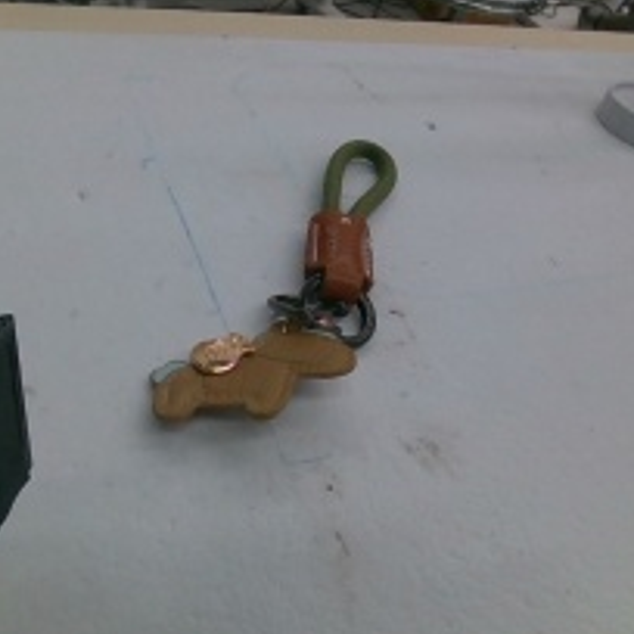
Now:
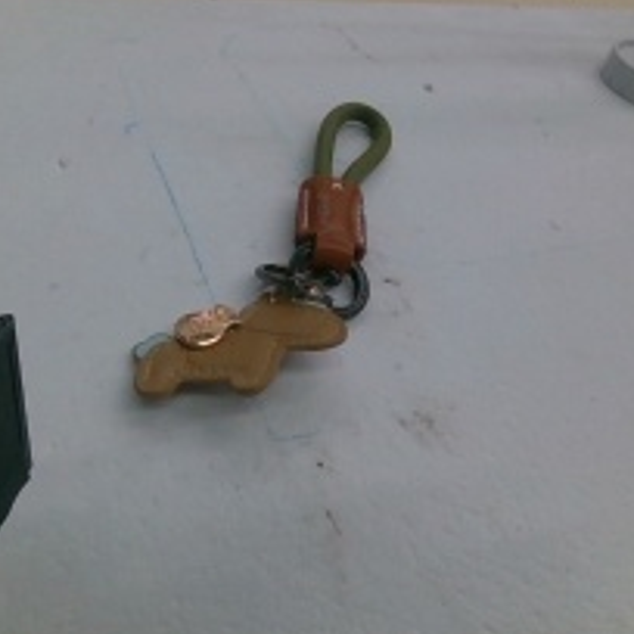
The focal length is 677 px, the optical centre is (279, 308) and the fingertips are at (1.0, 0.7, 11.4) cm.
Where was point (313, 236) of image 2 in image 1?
[322, 269]
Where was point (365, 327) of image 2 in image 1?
[372, 356]
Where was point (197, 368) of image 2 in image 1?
[212, 393]
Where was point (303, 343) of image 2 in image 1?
[313, 371]
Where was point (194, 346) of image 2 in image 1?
[209, 372]
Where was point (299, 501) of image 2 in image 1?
[310, 523]
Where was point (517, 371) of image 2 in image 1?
[518, 400]
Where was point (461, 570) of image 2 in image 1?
[465, 591]
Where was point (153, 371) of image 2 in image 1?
[171, 396]
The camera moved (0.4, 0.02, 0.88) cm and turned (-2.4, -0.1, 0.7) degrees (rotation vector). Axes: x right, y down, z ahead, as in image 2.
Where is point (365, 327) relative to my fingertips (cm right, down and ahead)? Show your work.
In image 1: (372, 356)
Lens distortion: small
Without the rotation = (372, 356) rotated by (2.4, 0.1, -0.7) degrees = (373, 326)
Shift in x = 373 - 365 = 8 px, too small to triangulate
Depth ≈ 20.9 cm
Right of the camera = (x - centre x) * depth / focal length = (365 - 279) * 20.9 / 677 = 2.7 cm
Down from the camera = (y - centre y) * depth / focal length = (327 - 308) * 20.9 / 677 = 0.6 cm
Offset = (right, down, depth) - fingertips = (2.7, 0.6, 20.9) - (1.0, 0.7, 11.4) = (1.7, -0.1, 9.5) cm
Would closing now pinch that exact spot? no
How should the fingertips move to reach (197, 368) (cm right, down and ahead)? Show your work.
In image 1: (212, 393)
Lens distortion: small, but the point shifts too little to triangulate reliably
Depth ≈ 17.7 cm
Right of the camera = (x - centre x) * depth / focal length = (197 - 279) * 17.7 / 677 = -2.1 cm
Down from the camera = (y - centre y) * depth / focal length = (368 - 308) * 17.7 / 677 = 1.6 cm
Offset = (right, down, depth) - fingertips = (-2.1, 1.6, 17.7) - (1.0, 0.7, 11.4) = (-3.1, 0.9, 6.3) cm
Would closing now pinch that exact spot? no
